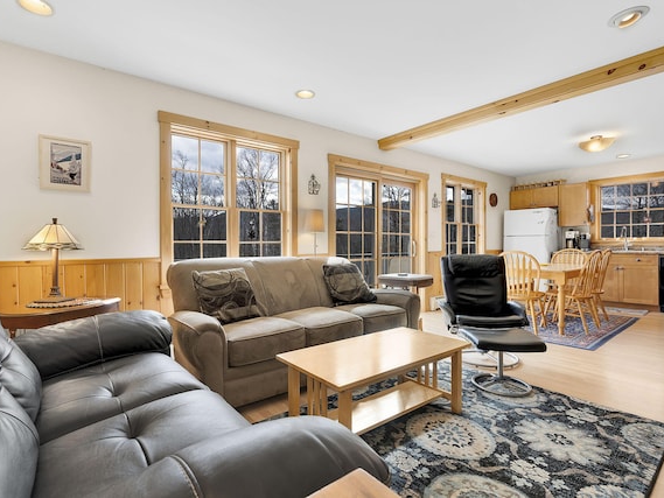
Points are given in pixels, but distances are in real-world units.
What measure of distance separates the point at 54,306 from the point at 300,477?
7.43ft

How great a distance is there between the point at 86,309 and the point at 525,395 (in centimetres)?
292

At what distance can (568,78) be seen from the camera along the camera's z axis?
3.05m

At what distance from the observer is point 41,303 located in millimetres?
2196

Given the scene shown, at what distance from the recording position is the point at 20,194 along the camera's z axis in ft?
8.13

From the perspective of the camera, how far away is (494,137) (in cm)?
474

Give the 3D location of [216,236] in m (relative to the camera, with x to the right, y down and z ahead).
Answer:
(-1.19, -0.13, 3.56)

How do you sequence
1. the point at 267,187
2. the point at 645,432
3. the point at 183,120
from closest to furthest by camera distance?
1. the point at 645,432
2. the point at 183,120
3. the point at 267,187

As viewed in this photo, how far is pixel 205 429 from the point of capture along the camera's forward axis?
1.05m

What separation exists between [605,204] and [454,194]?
278cm

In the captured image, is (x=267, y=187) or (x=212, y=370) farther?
(x=267, y=187)

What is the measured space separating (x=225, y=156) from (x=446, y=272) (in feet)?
8.03

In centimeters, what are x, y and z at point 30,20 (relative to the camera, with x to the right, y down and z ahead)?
(-193, -146, 219)

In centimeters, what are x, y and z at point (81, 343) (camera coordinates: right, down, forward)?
(-113, 43, 155)

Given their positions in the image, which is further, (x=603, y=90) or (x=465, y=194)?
(x=465, y=194)

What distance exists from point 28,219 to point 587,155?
23.4 ft

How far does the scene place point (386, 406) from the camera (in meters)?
1.99

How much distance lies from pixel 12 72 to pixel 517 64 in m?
3.76

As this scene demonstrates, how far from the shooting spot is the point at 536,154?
5.65 meters

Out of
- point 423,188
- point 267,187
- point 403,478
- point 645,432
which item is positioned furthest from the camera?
point 423,188

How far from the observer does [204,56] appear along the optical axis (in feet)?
8.69

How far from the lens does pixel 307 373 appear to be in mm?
1703

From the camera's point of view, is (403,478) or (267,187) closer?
(403,478)
